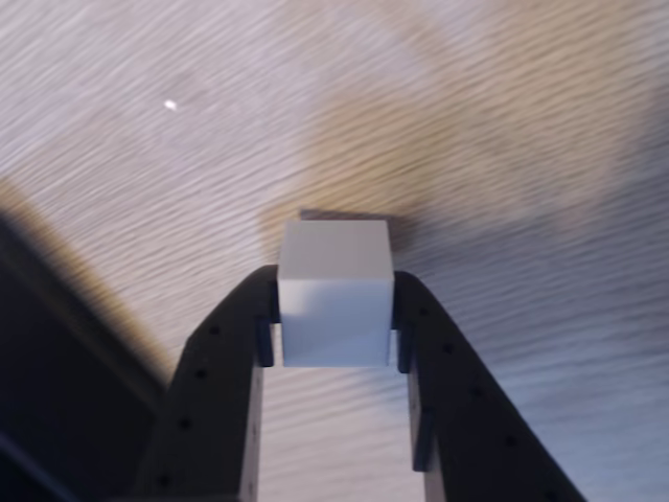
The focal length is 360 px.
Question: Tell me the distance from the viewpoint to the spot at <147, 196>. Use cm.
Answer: 14.1 cm

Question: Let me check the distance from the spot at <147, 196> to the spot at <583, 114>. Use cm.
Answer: 15.3 cm

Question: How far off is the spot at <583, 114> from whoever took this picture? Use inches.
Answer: 4.4 in

